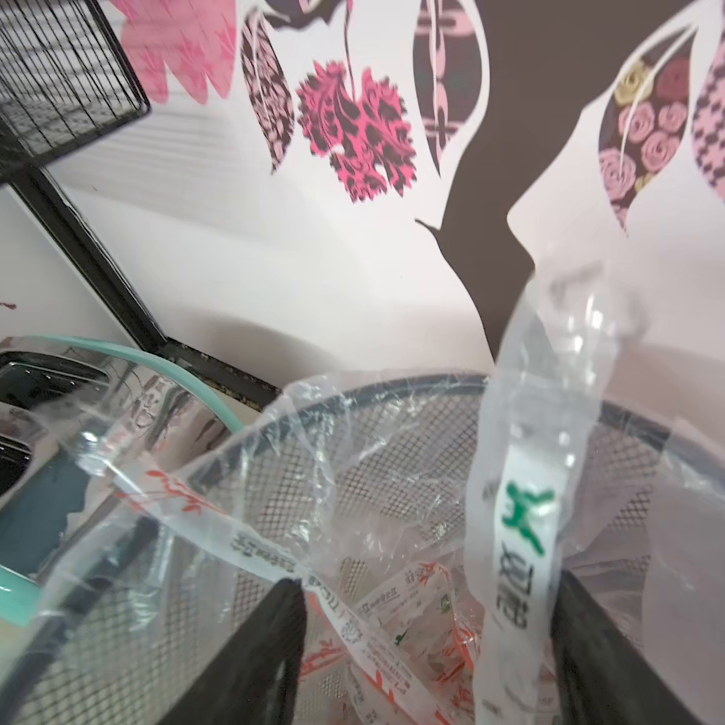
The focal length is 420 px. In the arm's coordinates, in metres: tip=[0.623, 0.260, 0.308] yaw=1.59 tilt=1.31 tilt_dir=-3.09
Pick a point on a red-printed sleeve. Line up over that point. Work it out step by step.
Red-printed sleeve: at (203, 512)
Going straight down, the gripper lands at: (456, 718)
Offset right in the picture ≈ -0.072 m
Offset up in the picture ≈ 0.031 m
Picture right, in the arm's axes = (cos(yaw), sin(yaw)) = (cos(1.59), sin(1.59)) = (-0.019, 1.000)
Picture up, in the arm's axes = (-sin(yaw), cos(yaw)) = (-1.000, -0.019)
Move = offset right · picture right + offset up · picture up = -0.072 · (-0.019, 1.000) + 0.031 · (-1.000, -0.019) = (-0.030, -0.073) m
Target = tip + move = (0.623, 0.260) + (-0.030, -0.073) = (0.593, 0.187) m
Length of the move = √((-0.030)² + (-0.073)²) = 0.079 m
Lined up before the move (within 0.02 m)? 0.079 ≥ 0.02, so no
